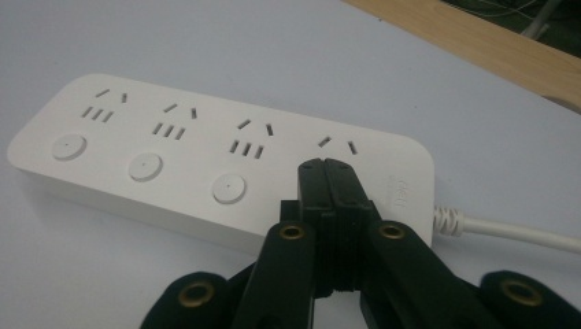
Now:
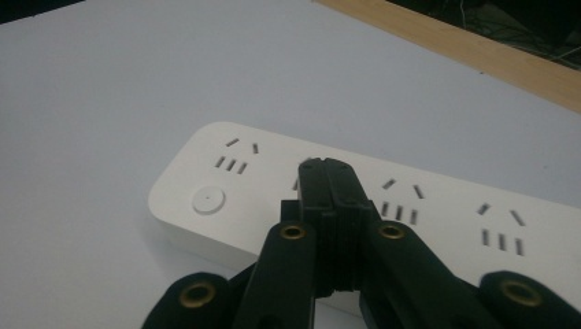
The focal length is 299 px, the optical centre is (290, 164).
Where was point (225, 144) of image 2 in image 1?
[94, 95]
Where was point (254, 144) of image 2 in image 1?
[124, 94]
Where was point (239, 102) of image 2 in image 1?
[135, 56]
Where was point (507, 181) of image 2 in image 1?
[380, 121]
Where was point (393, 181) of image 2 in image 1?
[251, 121]
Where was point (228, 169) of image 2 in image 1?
[93, 118]
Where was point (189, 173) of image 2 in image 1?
[54, 123]
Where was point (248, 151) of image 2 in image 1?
[117, 101]
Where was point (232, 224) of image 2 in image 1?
[89, 167]
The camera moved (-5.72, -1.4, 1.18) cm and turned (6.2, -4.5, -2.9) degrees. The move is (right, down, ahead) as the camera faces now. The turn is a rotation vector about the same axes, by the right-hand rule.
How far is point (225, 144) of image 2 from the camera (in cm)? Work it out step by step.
In image 1: (94, 95)
Lens distortion: small
With the camera's turn undone = (94, 95) rotated by (-6.2, 4.5, 2.9) degrees = (132, 122)
Shift in x = 132 − 225 = -93 px
Pixels from centre = 132 − 290 = -158 px
Depth = (focal length × move right − pixels from centre × move ahead) / shift = (299 × (-5.72) − (-158) × 1.18) / (-93) = (-1710.28 − (-186.44)) / (-93) = -1523.84 / (-93) = 16.4 cm
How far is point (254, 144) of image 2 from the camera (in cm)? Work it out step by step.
In image 1: (124, 94)
Lens distortion: small
With the camera's turn undone = (124, 94) rotated by (-6.2, 4.5, 2.9) degrees = (159, 122)
Shift in x = 159 − 254 = -95 px
Pixels from centre = 159 − 290 = -131 px
Depth = (focal length × move right − pixels from centre × move ahead) / shift = (299 × (-5.72) − (-131) × 1.18) / (-95) = (-1710.28 − (-154.58)) / (-95) = -1555.7 / (-95) = 16.4 cm
